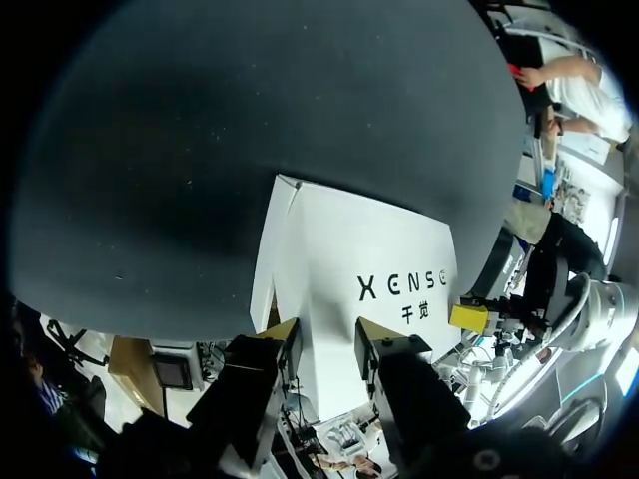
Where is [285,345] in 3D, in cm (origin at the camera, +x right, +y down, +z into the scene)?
(-1.9, 4.4, 8.5)

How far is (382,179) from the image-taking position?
20.5cm

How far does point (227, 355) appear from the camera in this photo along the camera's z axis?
7.1 centimetres

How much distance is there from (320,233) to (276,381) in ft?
0.276

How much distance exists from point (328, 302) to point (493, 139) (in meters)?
0.455

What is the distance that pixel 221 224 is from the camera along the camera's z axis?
150 mm

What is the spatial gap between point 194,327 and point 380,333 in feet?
0.618

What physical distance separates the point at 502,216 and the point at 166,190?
736 mm

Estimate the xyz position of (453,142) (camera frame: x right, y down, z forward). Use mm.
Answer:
(177, -148, 233)

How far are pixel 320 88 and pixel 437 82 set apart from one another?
0.554ft

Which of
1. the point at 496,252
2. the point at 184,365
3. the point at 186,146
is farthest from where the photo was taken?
the point at 496,252

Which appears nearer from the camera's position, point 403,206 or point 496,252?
point 403,206

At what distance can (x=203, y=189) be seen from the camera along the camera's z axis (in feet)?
0.432

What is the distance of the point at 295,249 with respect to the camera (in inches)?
4.82

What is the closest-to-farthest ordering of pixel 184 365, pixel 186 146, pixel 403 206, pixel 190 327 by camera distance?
pixel 186 146, pixel 190 327, pixel 403 206, pixel 184 365

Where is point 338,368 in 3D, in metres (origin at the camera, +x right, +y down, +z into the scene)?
(0.006, 0.074, 0.112)

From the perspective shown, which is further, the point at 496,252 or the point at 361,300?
the point at 496,252

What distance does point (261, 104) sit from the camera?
12.3cm

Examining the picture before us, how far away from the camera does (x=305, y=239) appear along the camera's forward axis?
0.117 m

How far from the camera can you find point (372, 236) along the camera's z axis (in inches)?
5.79

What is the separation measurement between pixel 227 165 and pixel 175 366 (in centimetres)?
98.2

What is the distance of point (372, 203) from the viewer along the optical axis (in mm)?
155

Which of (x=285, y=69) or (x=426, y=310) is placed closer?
(x=285, y=69)
